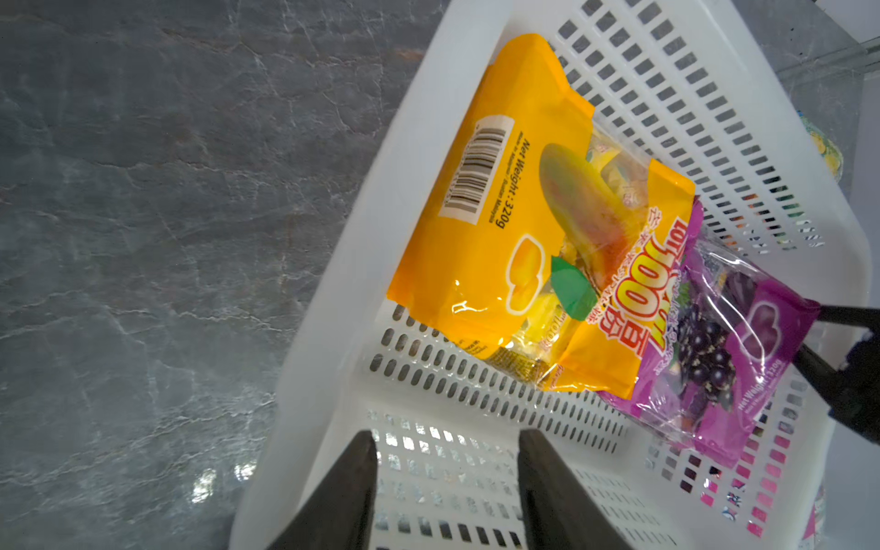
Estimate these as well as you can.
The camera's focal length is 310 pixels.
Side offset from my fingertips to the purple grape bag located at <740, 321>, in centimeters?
20 cm right
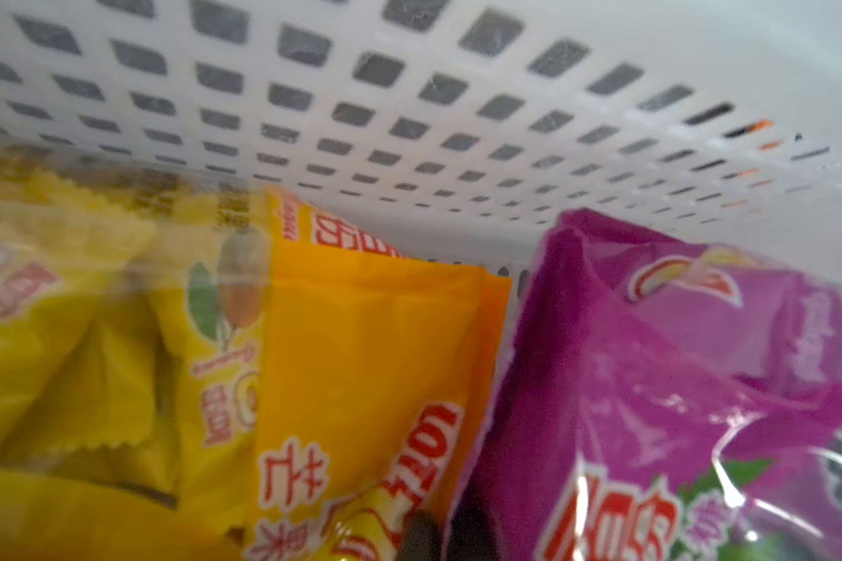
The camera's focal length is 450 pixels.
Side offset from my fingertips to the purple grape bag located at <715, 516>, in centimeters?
5 cm right
